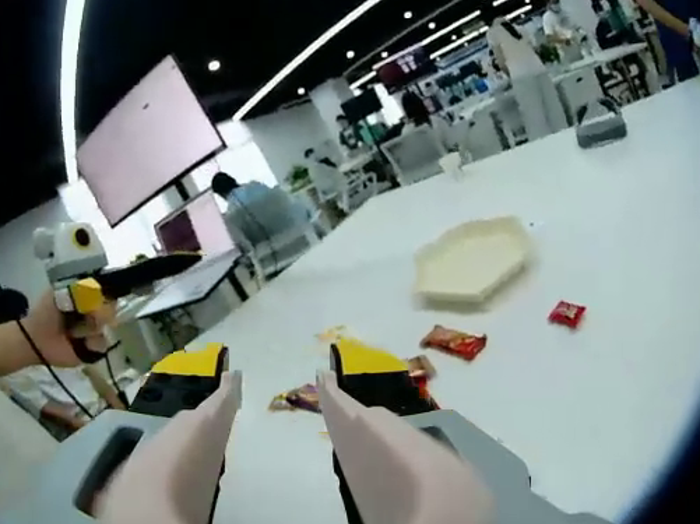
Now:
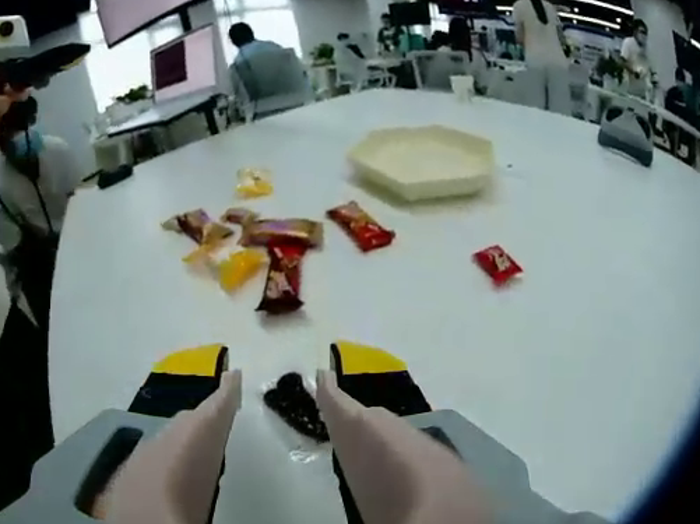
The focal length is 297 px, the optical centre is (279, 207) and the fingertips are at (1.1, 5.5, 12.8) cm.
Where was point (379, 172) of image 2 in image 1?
[448, 293]
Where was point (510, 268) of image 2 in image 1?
[578, 312]
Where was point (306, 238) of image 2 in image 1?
[422, 373]
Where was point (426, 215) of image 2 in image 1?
[499, 306]
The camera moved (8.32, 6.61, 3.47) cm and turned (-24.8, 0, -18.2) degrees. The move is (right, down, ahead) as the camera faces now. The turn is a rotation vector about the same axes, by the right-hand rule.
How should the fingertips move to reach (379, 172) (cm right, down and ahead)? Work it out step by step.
Match in image 1: (448, 293)
Lens distortion: too large to triangulate
Estimated depth ~ 32.3 cm
Right of the camera ~ 11.4 cm
Down from the camera ~ -4.0 cm
From the fingertips = (right, down, depth) - fingertips = (11.4, -4.0, 32.3) - (1.1, 5.5, 12.8) = (10.3, -9.5, 19.5) cm
Would closing now pinch that exact spot? no
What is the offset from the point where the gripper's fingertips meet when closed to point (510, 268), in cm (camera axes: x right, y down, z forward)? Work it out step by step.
Match in image 1: (578, 312)
Lens distortion: too large to triangulate
Estimated depth ~ 17.7 cm
Right of the camera ~ 18.2 cm
Down from the camera ~ 4.8 cm
From the fingertips = (right, down, depth) - fingertips = (18.2, 4.8, 17.7) - (1.1, 5.5, 12.8) = (17.1, -0.7, 4.9) cm
Would closing now pinch that exact spot? no
